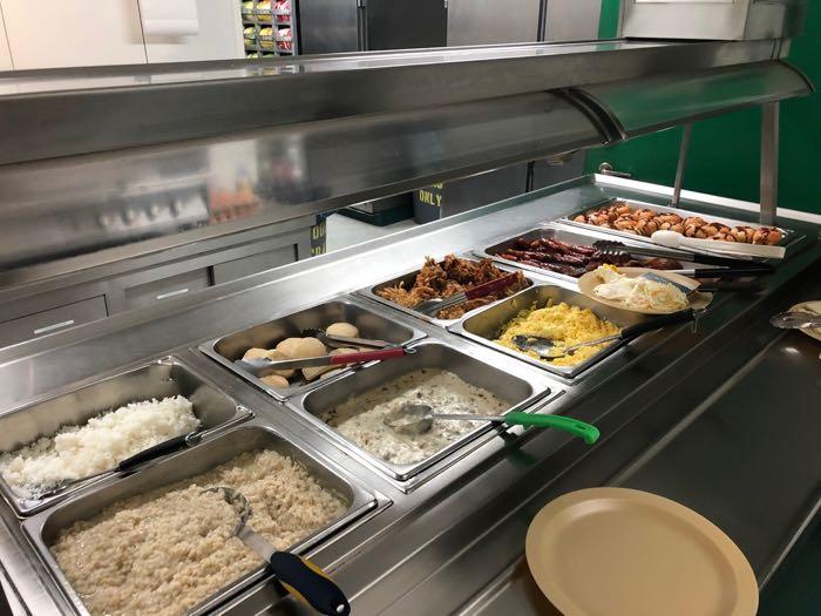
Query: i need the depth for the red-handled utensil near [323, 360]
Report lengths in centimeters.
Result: 143.9cm
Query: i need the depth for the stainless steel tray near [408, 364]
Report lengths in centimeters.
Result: 150.7cm
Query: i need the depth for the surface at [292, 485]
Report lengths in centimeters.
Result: 123.3cm
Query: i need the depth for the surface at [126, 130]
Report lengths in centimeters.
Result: 95.7cm
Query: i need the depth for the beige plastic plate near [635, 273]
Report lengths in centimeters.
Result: 176.4cm
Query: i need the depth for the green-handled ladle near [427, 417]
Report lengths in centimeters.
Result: 137.3cm
